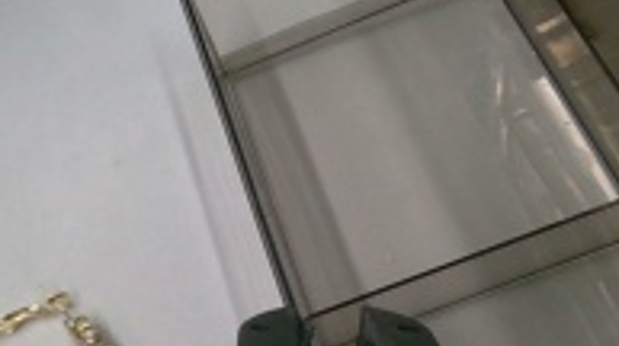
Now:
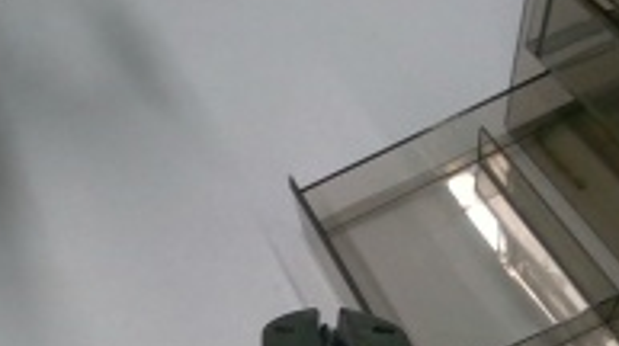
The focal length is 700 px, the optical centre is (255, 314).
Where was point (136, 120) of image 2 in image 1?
out of view
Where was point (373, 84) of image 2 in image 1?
out of view
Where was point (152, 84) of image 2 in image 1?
out of view
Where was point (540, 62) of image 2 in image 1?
out of view
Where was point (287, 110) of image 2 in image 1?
out of view
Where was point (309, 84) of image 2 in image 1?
out of view
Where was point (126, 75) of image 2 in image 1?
out of view
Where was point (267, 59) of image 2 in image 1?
out of view
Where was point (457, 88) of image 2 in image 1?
out of view
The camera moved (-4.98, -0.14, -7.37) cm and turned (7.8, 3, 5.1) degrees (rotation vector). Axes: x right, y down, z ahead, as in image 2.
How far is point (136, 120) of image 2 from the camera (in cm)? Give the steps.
In image 1: out of view, so can't triangulate
Estimated depth ≈ 29.1 cm
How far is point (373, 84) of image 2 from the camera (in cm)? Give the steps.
In image 1: out of view, so can't triangulate
Estimated depth ≈ 27.6 cm
